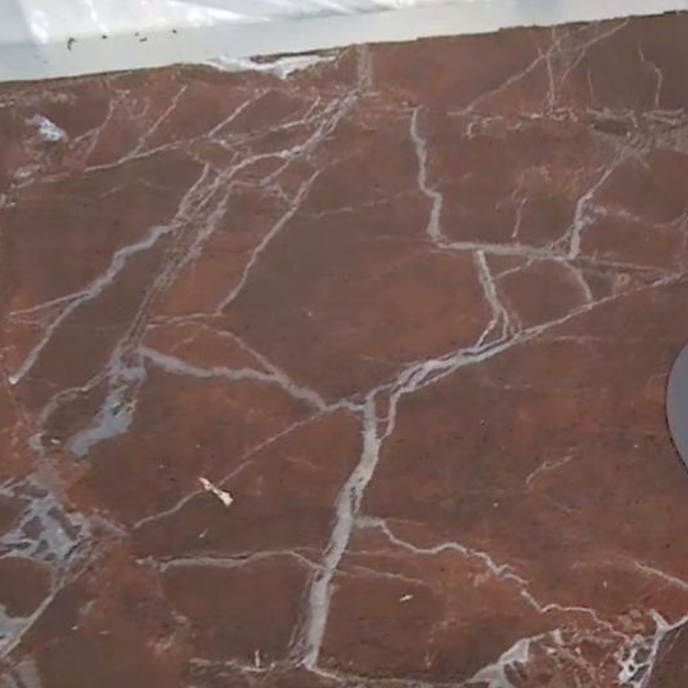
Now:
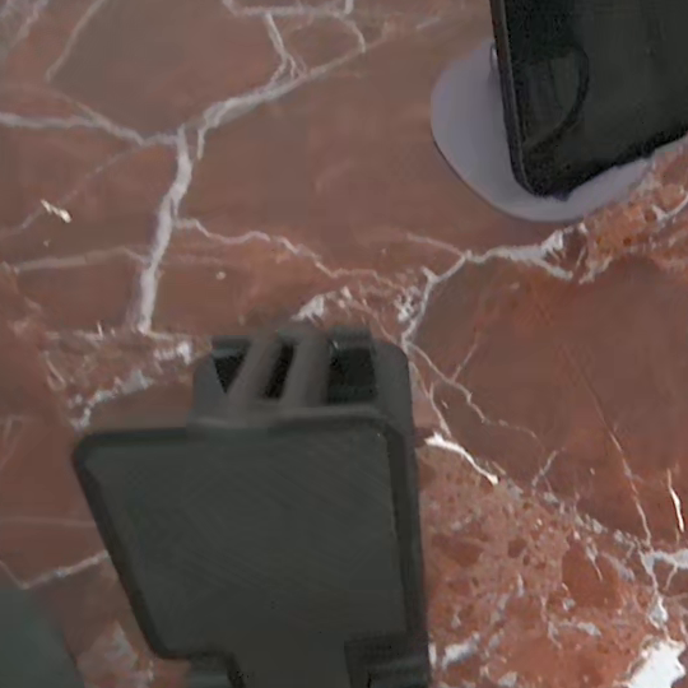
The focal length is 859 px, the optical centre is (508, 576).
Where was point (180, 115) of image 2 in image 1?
[370, 375]
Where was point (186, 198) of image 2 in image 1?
[371, 487]
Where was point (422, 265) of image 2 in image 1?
[650, 607]
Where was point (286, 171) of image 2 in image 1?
[491, 461]
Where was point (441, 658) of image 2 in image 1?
out of view
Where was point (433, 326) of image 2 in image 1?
out of view
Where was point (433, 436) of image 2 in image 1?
out of view
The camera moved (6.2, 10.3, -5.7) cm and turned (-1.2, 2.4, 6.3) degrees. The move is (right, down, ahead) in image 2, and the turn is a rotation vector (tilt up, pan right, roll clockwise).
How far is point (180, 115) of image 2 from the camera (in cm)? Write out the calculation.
In image 1: (370, 375)
Lens distortion: small, but non-square pixels can throw off triangulation
Estimated depth ≈ 32.1 cm
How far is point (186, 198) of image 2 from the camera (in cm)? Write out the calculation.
In image 1: (371, 487)
Lens distortion: small, but non-square pixels can throw off triangulation
Estimated depth ≈ 30.9 cm
